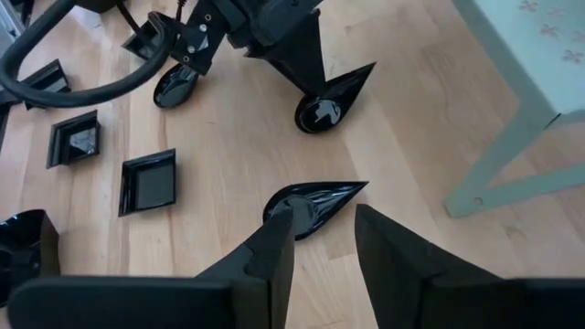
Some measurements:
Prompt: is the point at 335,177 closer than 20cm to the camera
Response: no

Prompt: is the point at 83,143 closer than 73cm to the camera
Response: yes

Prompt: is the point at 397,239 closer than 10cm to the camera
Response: yes

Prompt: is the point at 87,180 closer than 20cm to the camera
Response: no

